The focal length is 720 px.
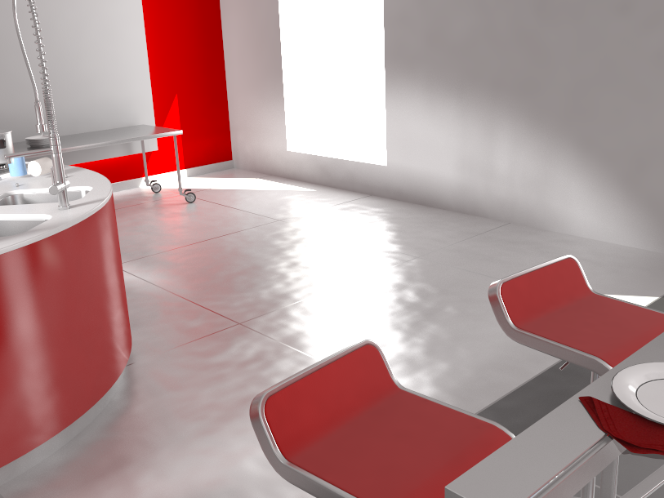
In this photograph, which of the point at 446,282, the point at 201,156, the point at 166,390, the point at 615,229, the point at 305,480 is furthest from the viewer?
the point at 201,156

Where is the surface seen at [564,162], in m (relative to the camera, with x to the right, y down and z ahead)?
(1.67, -0.62, 5.20)

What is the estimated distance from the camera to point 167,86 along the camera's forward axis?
7.51m

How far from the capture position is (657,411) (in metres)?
1.10

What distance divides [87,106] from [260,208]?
1898 mm

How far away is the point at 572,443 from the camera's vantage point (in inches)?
40.7

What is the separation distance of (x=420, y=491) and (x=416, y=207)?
4.96m

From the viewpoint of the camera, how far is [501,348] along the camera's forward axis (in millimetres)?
3584

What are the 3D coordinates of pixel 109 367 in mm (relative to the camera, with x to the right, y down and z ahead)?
(-963, 513, 3131)

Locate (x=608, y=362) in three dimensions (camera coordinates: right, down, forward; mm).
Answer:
(694, 285, 1830)

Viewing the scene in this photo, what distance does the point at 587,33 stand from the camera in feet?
15.9

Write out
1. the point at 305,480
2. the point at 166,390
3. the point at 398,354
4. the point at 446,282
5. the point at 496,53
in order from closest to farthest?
1. the point at 305,480
2. the point at 166,390
3. the point at 398,354
4. the point at 446,282
5. the point at 496,53

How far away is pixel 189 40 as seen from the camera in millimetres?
7569

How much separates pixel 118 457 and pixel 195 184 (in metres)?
4.97

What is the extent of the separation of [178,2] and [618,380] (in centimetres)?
711

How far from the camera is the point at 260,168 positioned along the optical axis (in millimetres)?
7904

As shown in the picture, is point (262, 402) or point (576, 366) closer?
point (262, 402)

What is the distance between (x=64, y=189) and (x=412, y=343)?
1.82m

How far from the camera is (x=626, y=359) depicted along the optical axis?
127cm

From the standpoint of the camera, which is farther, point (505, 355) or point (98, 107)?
point (98, 107)

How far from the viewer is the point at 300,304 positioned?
4.23 metres

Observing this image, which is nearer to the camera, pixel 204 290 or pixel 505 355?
pixel 505 355

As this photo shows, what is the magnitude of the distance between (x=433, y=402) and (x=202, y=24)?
676cm
